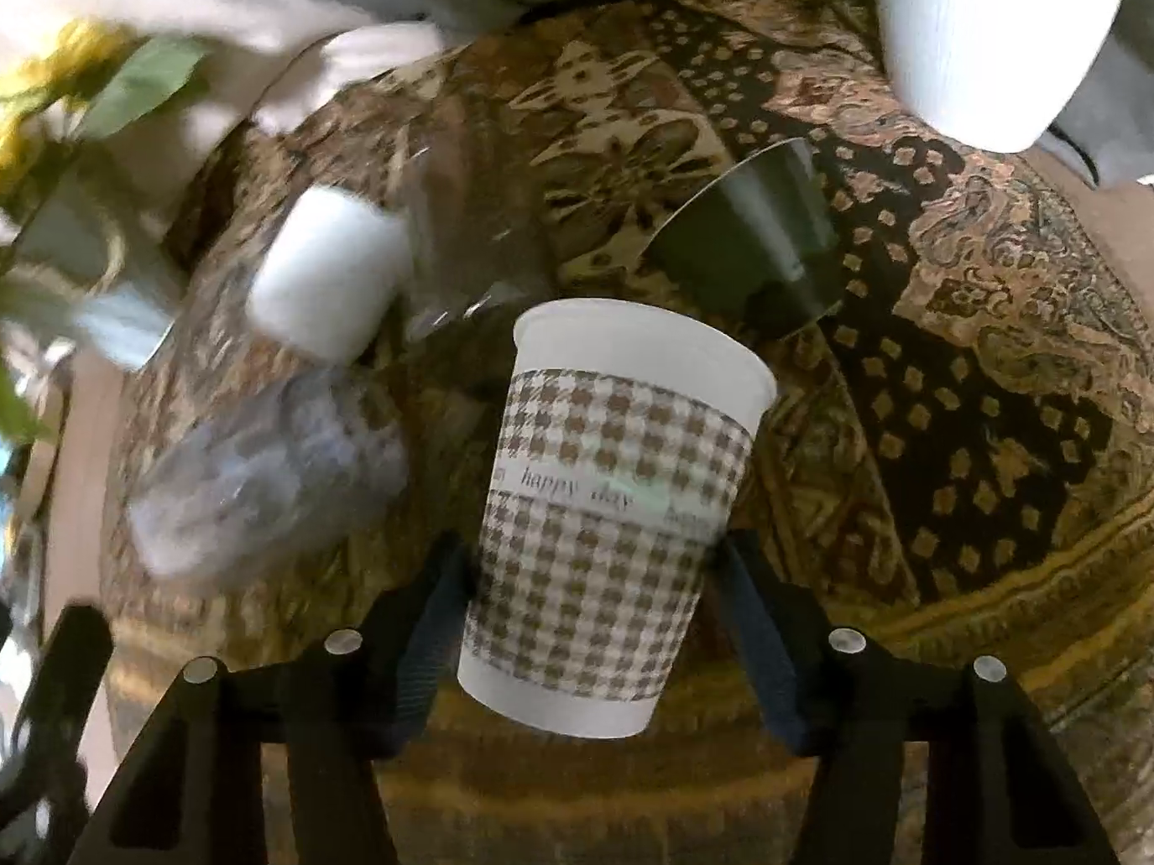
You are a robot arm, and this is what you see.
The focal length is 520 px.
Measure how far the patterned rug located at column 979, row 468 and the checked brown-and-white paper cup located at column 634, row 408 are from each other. 0.141 metres
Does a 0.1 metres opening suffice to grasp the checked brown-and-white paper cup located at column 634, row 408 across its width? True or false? true
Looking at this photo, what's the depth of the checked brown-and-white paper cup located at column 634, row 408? 0.102 metres
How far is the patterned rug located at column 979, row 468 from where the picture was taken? 0.148 metres
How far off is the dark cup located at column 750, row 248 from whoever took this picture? 0.150 metres
